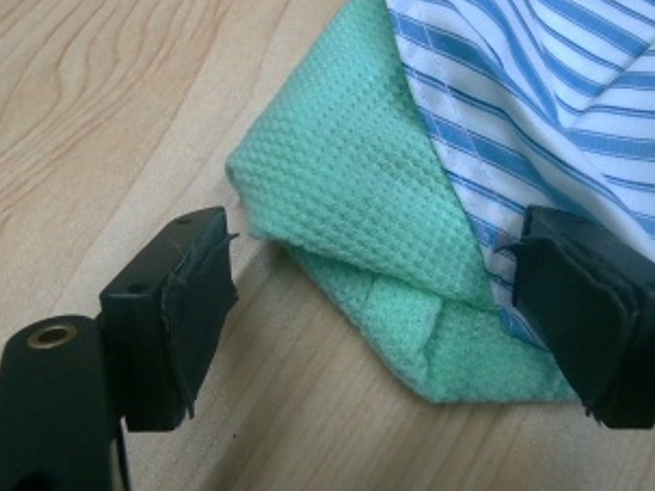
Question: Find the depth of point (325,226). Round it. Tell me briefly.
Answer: Maybe 9 centimeters.

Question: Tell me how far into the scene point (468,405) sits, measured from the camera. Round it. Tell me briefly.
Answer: Close to 10 centimeters.

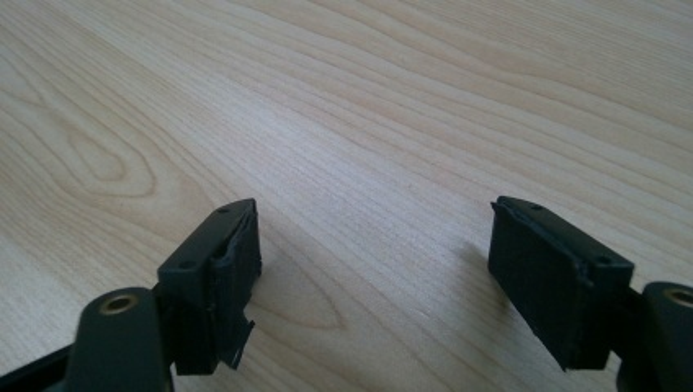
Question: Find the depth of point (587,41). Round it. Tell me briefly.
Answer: Maybe 16 centimeters.

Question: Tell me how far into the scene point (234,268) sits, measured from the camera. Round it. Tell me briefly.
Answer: Close to 7 centimeters.

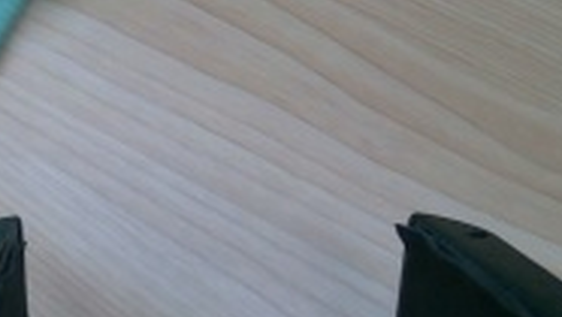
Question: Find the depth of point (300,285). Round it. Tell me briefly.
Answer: Maybe 14 centimeters.

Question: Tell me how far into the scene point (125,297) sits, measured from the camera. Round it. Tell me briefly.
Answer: Close to 13 centimeters.

